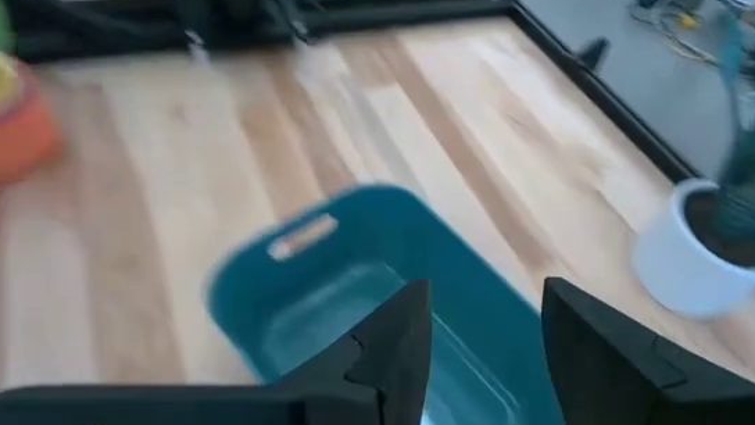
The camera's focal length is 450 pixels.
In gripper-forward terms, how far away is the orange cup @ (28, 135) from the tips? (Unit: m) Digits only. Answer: 0.246
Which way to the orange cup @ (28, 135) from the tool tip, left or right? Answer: left
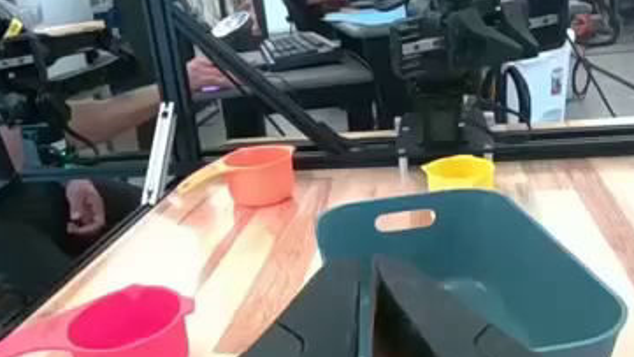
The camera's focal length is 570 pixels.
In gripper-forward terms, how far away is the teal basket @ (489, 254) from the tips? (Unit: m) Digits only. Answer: 0.295
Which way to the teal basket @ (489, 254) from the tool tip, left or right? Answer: right
